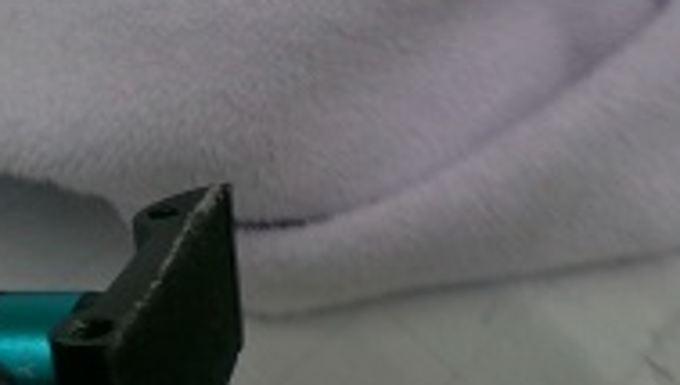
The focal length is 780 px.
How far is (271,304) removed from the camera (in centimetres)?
12.9

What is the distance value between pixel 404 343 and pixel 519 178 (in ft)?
0.11

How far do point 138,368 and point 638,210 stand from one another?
3.76 inches

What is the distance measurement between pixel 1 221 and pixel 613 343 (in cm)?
10.8

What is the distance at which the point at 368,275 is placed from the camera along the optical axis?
5.07 inches

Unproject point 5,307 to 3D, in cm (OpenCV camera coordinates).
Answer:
(-3.3, 1.2, 8.0)

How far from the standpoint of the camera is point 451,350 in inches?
4.92

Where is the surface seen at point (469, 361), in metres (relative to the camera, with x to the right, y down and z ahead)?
(0.021, 0.027, 0.124)

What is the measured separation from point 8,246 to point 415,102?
0.246ft

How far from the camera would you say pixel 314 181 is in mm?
135

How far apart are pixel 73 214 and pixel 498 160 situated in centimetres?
7.6

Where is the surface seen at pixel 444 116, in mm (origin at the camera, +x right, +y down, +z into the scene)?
(19, -13, 137)

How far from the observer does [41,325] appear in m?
0.08

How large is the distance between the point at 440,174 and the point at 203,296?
5.8 cm

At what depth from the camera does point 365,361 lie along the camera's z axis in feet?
0.41

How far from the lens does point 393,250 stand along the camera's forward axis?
12.9 cm

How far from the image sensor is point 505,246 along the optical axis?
13.1 cm

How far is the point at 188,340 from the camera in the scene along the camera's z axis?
0.08 meters
